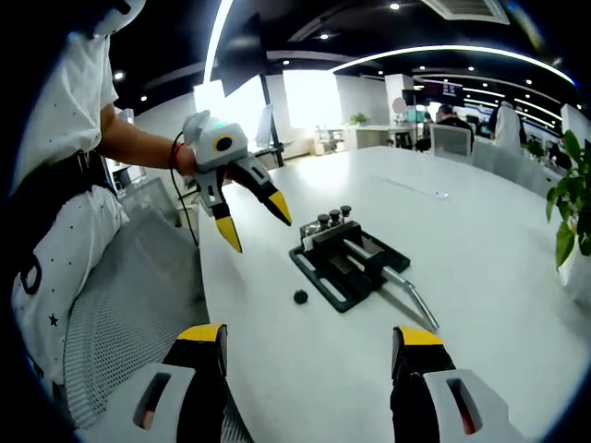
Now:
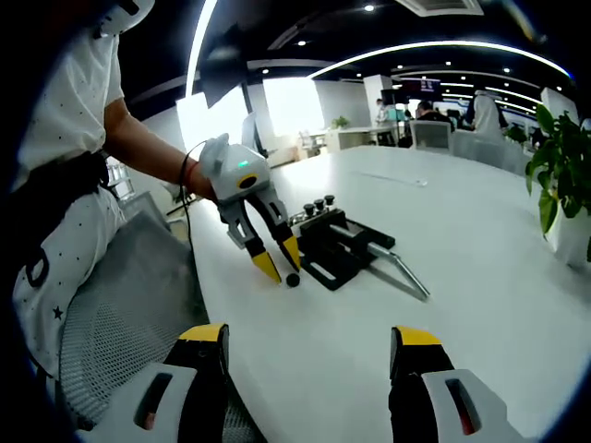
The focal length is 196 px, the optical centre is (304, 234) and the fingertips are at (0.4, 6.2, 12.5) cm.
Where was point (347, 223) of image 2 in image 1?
[362, 238]
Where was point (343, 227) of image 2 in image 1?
[358, 244]
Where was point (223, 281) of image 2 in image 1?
[228, 288]
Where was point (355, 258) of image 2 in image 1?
[367, 281]
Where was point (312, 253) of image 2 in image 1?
[323, 268]
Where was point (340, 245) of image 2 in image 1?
[353, 264]
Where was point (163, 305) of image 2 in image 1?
[166, 308]
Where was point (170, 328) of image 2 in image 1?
[171, 333]
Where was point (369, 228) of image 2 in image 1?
[384, 245]
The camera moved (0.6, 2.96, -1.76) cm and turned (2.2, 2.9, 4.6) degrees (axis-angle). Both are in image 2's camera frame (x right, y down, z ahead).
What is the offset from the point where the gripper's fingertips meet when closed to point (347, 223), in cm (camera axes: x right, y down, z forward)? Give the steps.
Same point in image 1: (362, 238)
Lens distortion: small
With the camera's turn undone = (362, 238) rotated by (-2.2, -2.9, -4.6) degrees = (352, 241)
Disparity in y = 241 − 223 = 18 px
Pixels from centre = 241 − 234 = 7 px
Depth = (focal length × move down − pixels from centre × move ahead) / disparity = (196 × 2.96 − 7 × (-1.76)) / 18 = (580.16 − (-12.32)) / 18 = 592.48 / 18 = 32.9 cm
Right of the camera = (x − centre x) × depth / focal length = (347 − 304) × 32.9 / 196 = 7.2 cm
Down from the camera = (y − centre y) × depth / focal length = (223 − 234) × 32.9 / 196 = -1.8 cm
Offset = (right, down, depth) − fingertips = (7.2, -1.8, 32.9) − (0.4, 6.2, 12.5) = (6.8, -8.0, 20.4) cm
Is that point where the fingertips would close? no
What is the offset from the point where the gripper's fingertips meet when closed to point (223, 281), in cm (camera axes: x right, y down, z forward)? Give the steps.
Same point in image 1: (228, 288)
Lens distortion: small
With the camera's turn undone = (228, 288) rotated by (-2.2, -2.9, -4.6) degrees = (220, 304)
Disparity in y = 304 − 281 = 23 px
Pixels from centre = 304 − 234 = 70 px
Depth = (focal length × move down − pixels from centre × move ahead) / disparity = (196 × 2.96 − 70 × (-1.76)) / 23 = (580.16 − (-123.2)) / 23 = 703.36 / 23 = 30.6 cm
Right of the camera ≈ -13.9 cm
Down from the camera ≈ 8.1 cm
Offset = (right, down, depth) − fingertips = (-13.9, 8.1, 30.6) − (0.4, 6.2, 12.5) = (-14.3, 1.9, 18.1) cm
Is that point where the fingertips would close? no
